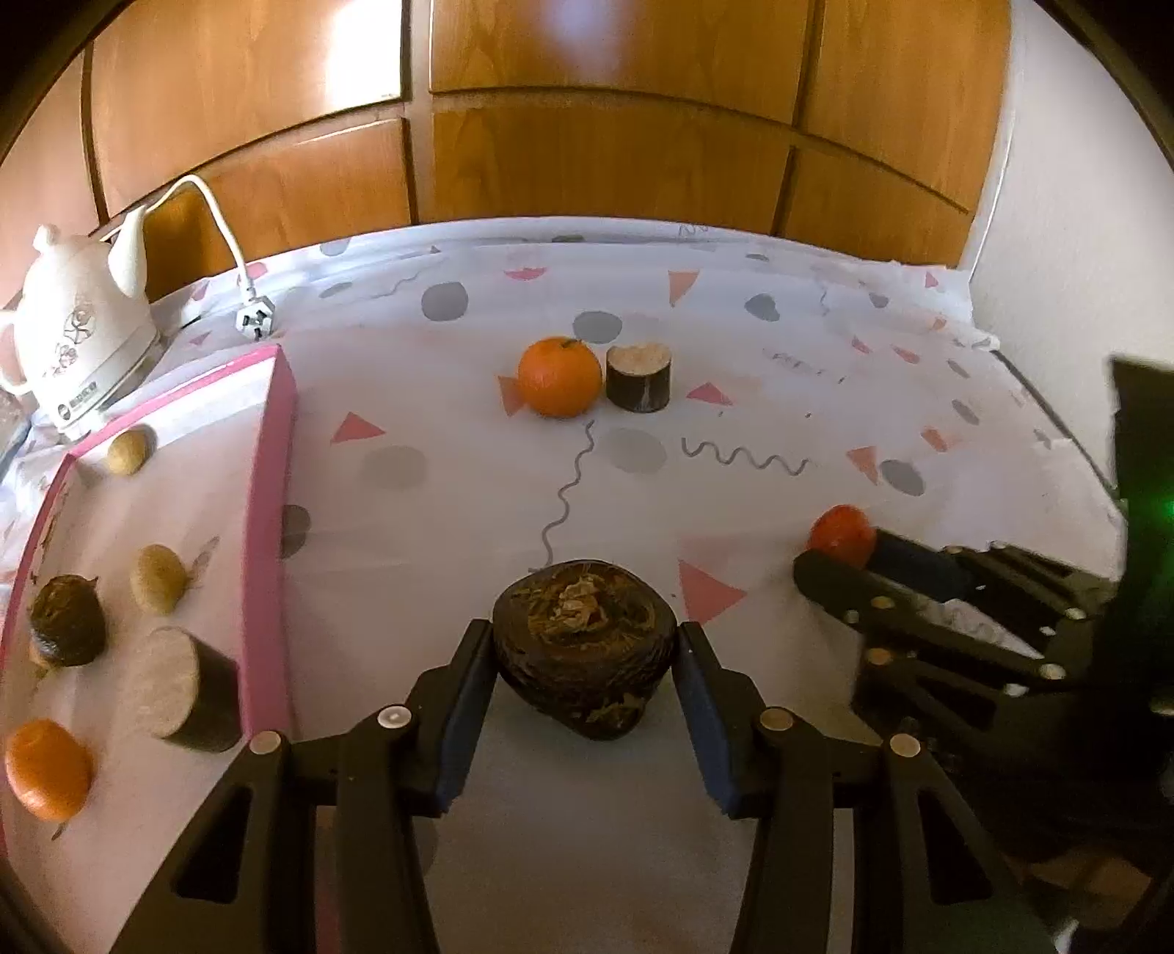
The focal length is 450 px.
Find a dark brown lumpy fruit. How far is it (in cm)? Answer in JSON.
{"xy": [585, 637], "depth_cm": 9.9}
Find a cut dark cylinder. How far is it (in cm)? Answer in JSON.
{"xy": [637, 369], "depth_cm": 20.5}
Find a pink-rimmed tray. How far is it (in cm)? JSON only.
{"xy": [210, 492], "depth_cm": 15.7}
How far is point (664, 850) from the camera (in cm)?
9.4
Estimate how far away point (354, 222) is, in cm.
32.3
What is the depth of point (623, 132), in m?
0.310
